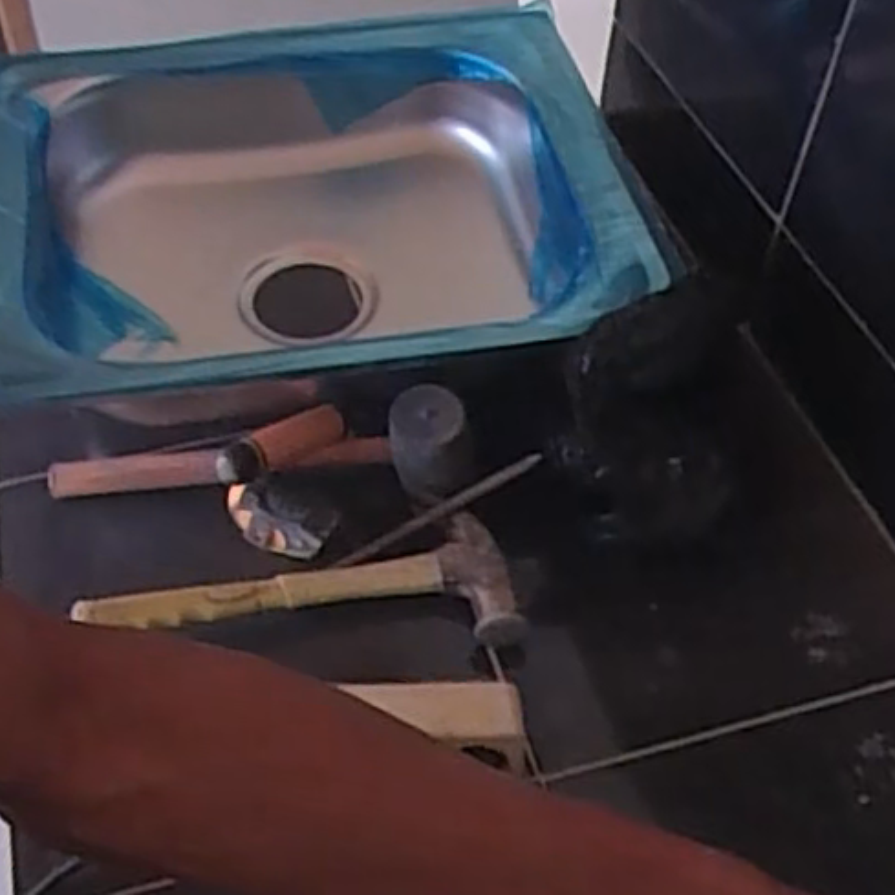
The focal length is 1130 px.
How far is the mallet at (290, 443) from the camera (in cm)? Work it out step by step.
Edges: (48, 469), (472, 466)
Real size ≈ 28.8 cm
Apparent size = √((472 − 48)² + (469 − 466)²) = 424 px
Depth = focal length × real size / apparent size = 1130 × 28.8 / 424 = 76.8 cm
